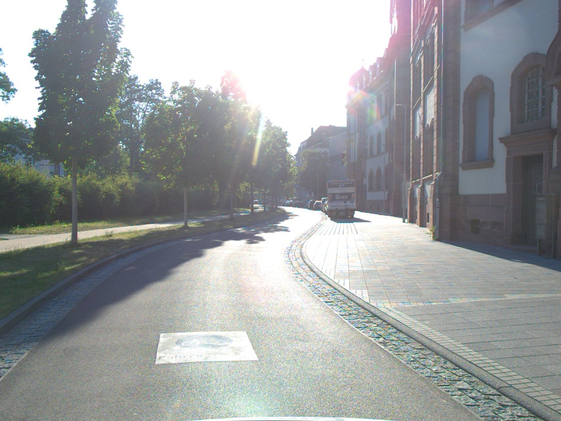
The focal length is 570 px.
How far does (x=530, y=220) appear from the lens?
1589 cm

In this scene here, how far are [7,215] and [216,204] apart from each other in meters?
45.5

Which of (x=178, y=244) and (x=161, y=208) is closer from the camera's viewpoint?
(x=178, y=244)

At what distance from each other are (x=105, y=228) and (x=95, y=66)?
10651 millimetres

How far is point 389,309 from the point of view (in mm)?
8089

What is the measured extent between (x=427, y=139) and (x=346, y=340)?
80.9 ft

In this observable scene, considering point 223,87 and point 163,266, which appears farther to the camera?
point 223,87

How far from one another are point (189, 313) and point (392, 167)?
53.3m

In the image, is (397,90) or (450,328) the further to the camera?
(397,90)

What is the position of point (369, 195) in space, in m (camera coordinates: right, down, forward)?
(11.59, -1.82, 73.97)

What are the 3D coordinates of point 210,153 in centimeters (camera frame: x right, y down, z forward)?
(-331, -255, 2666)

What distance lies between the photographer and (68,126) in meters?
15.4

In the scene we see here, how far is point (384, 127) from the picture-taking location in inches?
2600

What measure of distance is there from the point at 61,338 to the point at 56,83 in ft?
36.8

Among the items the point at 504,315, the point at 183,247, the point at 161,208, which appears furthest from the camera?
the point at 161,208

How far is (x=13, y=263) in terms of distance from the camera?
12090 mm

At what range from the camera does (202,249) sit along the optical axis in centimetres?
1647

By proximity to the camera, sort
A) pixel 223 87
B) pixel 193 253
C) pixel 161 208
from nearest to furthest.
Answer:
pixel 193 253, pixel 223 87, pixel 161 208

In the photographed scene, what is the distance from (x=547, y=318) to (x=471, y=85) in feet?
41.1

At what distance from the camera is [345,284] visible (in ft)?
33.8

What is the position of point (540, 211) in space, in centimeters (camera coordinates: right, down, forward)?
(637, 1, 1402)

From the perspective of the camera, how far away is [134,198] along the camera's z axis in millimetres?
38170

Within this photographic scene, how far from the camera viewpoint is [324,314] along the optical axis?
7730 millimetres
